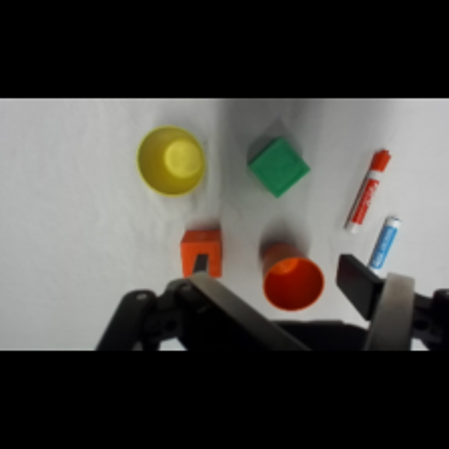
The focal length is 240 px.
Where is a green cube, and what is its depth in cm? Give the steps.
Location: (277, 165)
Edge pixels: (262, 148), (292, 183)
Apparent size = √((292 - 262)² + (183 - 148)²) = 46 px
Actual size ≈ 5.9 cm
Distance = focal length · actual size / apparent size = 240 · 5.9 / 46 = 30.8 cm
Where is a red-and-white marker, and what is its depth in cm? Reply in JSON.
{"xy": [367, 189], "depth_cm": 35.0}
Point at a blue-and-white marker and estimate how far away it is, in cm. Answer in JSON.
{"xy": [383, 241], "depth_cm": 37.2}
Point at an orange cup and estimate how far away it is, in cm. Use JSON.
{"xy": [291, 279], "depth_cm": 38.6}
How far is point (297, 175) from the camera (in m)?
0.310
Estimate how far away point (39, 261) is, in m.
0.404
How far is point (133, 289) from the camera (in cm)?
41.7
